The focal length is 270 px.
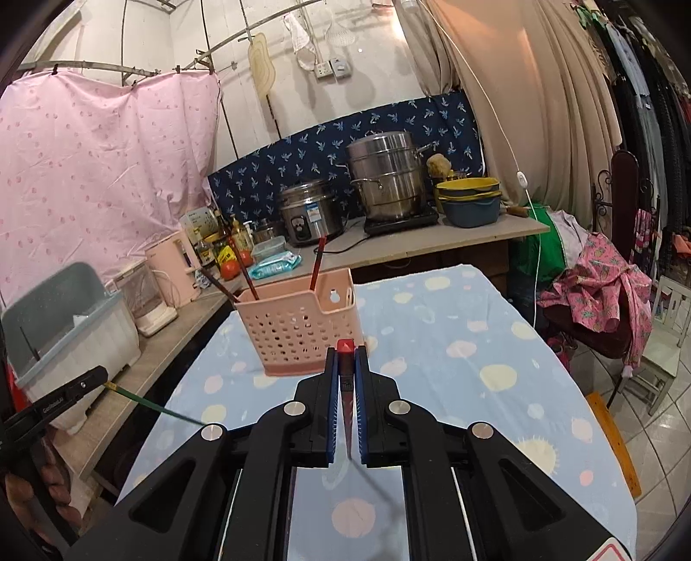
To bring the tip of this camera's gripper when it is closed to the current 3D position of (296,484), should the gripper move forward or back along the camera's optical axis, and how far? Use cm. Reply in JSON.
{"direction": "forward", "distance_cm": 12.2}

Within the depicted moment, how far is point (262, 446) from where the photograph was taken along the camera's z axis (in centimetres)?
6.0

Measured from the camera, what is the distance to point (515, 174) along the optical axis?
0.967 m

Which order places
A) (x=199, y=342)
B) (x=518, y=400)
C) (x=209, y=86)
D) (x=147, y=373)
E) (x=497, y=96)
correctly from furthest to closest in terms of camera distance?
(x=209, y=86)
(x=497, y=96)
(x=199, y=342)
(x=147, y=373)
(x=518, y=400)

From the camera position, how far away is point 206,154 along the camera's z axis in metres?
1.213

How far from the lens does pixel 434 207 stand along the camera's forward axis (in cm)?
112.0

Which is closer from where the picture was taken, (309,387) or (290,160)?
(309,387)

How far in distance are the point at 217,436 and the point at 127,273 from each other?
842 millimetres

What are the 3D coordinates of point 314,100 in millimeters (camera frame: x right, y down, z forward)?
(-174, -1010, 1160)

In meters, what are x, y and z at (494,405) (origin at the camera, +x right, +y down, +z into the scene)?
(0.185, 0.145, 0.278)

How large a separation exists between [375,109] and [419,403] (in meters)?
1.255

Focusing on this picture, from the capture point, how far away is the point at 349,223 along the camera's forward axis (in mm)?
1317

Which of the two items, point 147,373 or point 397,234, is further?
point 397,234

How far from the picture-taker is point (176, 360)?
1.914 feet

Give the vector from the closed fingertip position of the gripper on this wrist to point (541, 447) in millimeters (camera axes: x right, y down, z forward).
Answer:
(216, 139, 70)

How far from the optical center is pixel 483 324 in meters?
0.424

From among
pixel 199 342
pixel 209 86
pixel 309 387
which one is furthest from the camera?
pixel 209 86

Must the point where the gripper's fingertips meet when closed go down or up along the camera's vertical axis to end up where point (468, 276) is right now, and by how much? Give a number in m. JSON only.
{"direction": "up", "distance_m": 0.070}

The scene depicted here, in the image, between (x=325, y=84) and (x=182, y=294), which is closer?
(x=182, y=294)

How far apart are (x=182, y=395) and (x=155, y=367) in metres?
0.112

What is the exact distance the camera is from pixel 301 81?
1.109 metres

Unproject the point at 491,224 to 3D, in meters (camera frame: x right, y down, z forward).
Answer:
(0.495, -0.226, 0.807)

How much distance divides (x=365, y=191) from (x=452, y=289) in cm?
55.7

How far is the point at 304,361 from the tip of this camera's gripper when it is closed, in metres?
0.316

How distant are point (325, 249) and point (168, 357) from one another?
0.670m

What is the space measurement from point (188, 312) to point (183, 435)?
494 millimetres

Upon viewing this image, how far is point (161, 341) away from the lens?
0.599 meters
